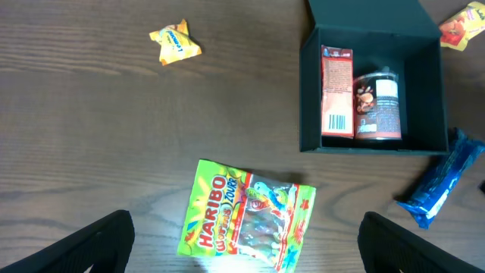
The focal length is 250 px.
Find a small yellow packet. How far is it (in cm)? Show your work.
Pixel: (179, 48)
Endpoints: (168, 26), (182, 59)
Size in the image = sqrt((182 - 168)^2 + (59 - 26)^2) = 36 px
True size: about 5.9 cm
Depth = focal length * true size / size in the image = 250 * 5.9 / 36 = 41.0 cm
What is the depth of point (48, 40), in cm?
40.1
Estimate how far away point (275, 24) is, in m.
0.438
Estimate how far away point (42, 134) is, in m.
0.382
